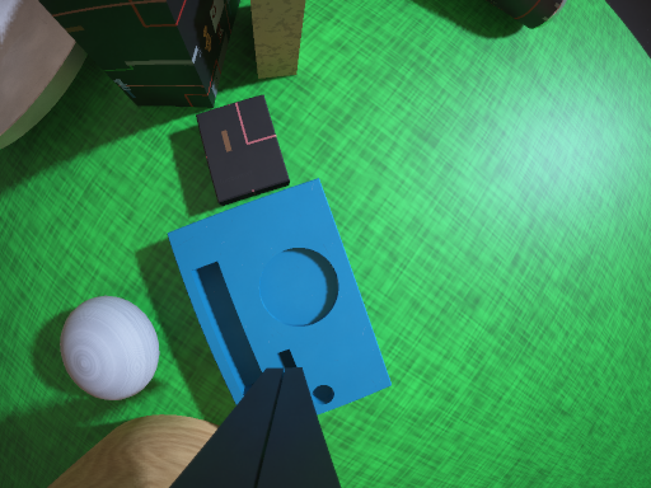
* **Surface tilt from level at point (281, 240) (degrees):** 0
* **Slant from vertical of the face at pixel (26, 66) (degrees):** 90
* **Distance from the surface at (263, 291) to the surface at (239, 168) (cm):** 6.6
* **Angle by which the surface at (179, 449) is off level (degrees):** 85
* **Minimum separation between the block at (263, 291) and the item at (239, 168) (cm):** 0.5
